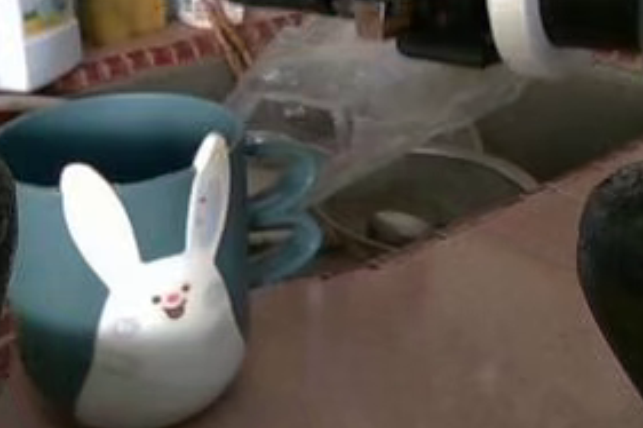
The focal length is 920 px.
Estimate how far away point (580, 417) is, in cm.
29.8
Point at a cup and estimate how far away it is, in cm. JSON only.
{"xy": [133, 275], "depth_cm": 27.5}
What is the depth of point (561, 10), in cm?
24.3
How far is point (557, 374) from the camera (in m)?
0.32
